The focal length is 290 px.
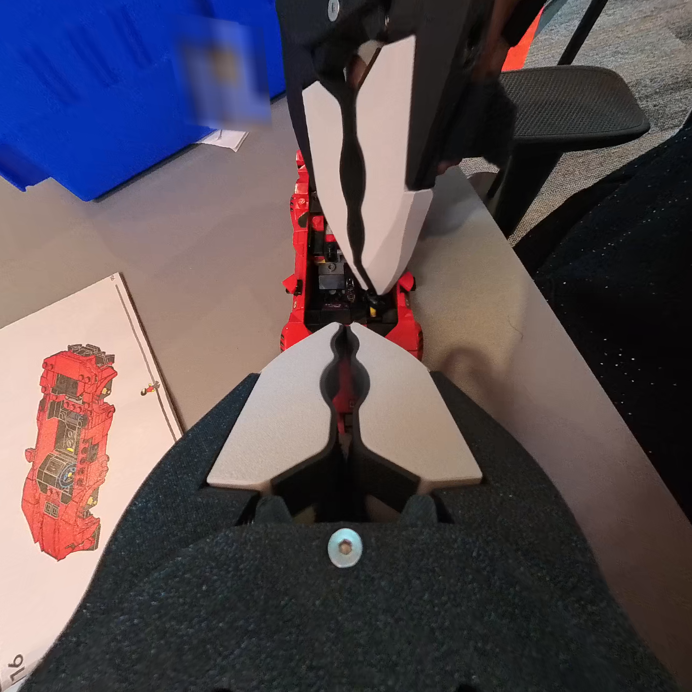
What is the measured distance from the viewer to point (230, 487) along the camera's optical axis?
2.51 inches

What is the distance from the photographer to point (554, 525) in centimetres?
5.6

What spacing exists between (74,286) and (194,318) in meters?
0.087

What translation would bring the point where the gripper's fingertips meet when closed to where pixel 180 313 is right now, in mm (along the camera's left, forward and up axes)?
(103, 37, 12)

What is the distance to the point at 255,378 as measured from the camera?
94 mm

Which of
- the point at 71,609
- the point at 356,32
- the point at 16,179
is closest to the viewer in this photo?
the point at 356,32

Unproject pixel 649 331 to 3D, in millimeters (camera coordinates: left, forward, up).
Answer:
(-169, 162, 8)

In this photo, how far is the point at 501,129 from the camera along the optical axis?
4.21 inches

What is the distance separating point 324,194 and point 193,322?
10.9 cm

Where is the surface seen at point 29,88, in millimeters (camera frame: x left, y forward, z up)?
(162, 149, 132)

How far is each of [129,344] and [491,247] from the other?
0.234m

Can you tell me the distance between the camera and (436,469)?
0.217 feet

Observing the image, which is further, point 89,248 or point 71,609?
point 89,248

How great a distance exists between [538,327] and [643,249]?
8.1 centimetres

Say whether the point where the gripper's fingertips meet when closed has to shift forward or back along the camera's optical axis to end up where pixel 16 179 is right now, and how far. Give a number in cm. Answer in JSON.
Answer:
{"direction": "forward", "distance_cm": 2.8}

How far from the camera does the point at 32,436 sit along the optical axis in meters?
0.160

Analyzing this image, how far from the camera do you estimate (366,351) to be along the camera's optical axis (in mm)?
106

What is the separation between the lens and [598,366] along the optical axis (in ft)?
0.555

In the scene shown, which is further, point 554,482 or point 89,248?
point 89,248

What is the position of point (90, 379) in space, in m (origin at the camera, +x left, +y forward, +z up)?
(0.149, 0.169, -0.019)

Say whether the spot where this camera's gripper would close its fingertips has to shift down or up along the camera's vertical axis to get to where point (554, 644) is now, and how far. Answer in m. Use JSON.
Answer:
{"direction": "down", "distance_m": 0.050}

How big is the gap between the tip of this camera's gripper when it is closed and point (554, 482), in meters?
0.130

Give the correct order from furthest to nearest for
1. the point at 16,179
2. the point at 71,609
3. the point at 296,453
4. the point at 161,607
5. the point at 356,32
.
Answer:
the point at 16,179 → the point at 71,609 → the point at 356,32 → the point at 296,453 → the point at 161,607

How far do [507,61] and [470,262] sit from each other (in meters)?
1.386

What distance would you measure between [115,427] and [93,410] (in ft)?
0.058

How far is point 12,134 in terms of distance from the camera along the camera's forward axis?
158 mm

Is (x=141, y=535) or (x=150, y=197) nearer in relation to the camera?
(x=141, y=535)
